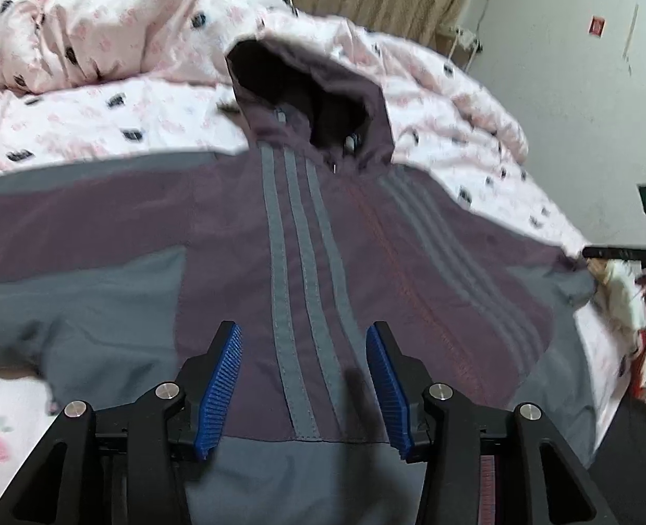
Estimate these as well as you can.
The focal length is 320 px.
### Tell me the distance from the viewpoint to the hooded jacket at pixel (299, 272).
About 17.4cm

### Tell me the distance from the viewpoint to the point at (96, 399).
About 9.2cm

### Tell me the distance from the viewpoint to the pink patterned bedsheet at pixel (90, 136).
About 24.7cm

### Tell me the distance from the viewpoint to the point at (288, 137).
About 26.9cm

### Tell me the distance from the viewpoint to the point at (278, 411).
About 11.4cm

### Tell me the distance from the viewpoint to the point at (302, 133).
About 33.0cm

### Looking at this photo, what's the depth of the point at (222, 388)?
About 8.8cm

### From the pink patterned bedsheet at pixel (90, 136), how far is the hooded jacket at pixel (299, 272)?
About 27.2cm

